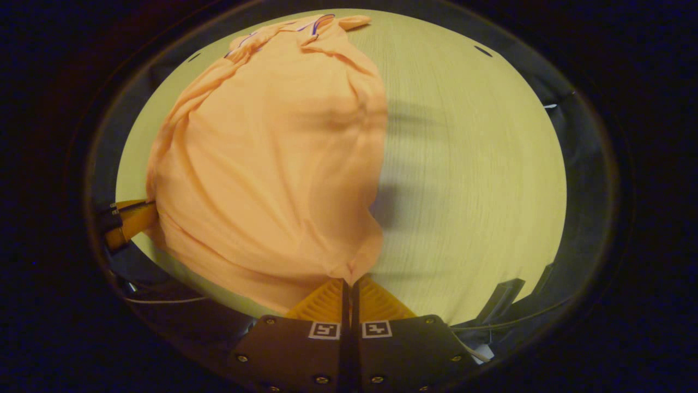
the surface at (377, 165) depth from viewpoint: 130 millimeters
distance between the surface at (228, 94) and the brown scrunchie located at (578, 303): no brown scrunchie in view
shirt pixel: (267, 164)
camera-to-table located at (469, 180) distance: 129 millimeters
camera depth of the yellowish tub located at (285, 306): yellowish tub not visible
